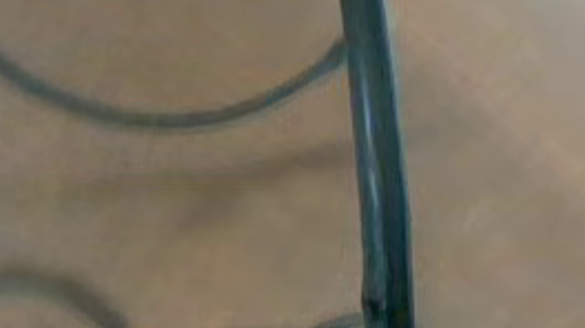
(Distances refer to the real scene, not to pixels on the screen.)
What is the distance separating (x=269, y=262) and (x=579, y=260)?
193 millimetres

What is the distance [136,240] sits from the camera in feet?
1.325

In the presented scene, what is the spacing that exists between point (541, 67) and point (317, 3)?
149 mm

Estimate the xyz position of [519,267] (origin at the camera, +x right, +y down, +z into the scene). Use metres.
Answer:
(0.139, 0.063, 0.428)

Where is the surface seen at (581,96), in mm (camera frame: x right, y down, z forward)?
(189, -44, 447)

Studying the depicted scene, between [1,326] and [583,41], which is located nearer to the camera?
[1,326]

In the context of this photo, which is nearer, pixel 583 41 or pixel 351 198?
pixel 351 198

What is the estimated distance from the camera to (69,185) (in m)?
0.403

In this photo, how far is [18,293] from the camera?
1.291 feet

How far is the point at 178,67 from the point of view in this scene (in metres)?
0.418

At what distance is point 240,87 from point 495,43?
163mm

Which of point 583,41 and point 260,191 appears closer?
point 260,191

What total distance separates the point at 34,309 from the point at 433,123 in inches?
9.49

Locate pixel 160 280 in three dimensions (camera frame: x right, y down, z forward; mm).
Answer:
(-69, 62, 403)

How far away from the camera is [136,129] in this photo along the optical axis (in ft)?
1.349

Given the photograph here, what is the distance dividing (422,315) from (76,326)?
18.7cm

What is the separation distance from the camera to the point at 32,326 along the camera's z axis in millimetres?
392

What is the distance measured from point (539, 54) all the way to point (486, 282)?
15.1 centimetres

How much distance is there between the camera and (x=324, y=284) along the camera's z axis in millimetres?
413

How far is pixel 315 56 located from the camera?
42.9 cm

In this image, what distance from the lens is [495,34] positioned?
445 millimetres
